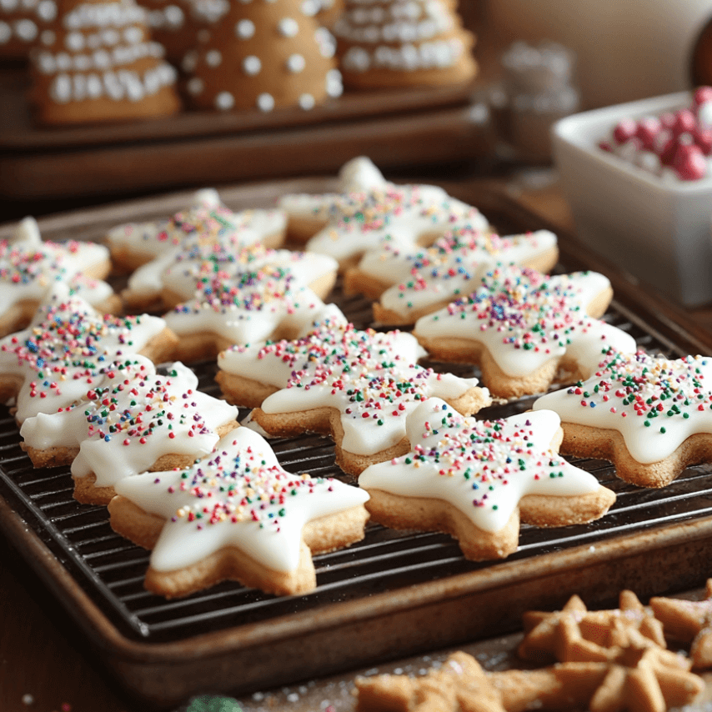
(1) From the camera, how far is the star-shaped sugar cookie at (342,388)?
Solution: 42.8 centimetres
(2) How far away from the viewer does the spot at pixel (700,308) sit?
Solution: 52.3 centimetres
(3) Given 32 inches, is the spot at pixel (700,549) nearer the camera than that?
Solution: yes
